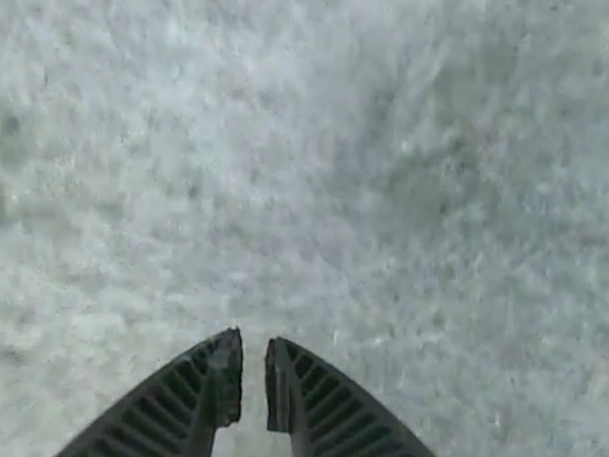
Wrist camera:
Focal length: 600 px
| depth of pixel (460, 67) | 193 millimeters |
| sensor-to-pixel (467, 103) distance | 194 millimeters |
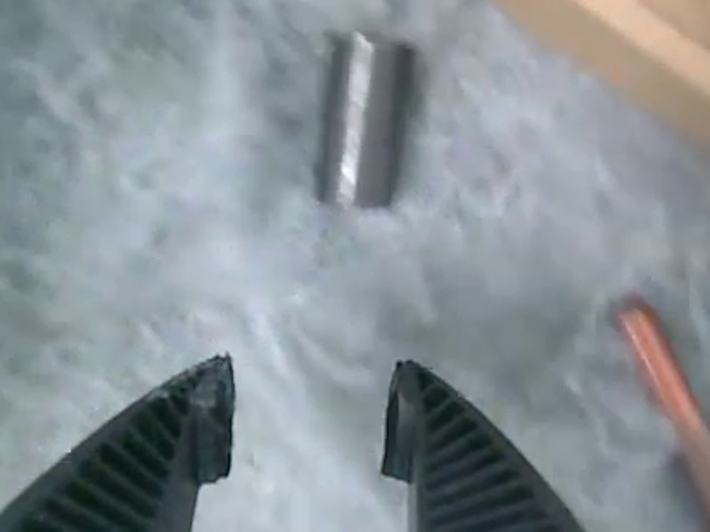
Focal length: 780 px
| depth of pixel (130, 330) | 182 millimeters |
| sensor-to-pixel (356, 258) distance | 186 millimeters |
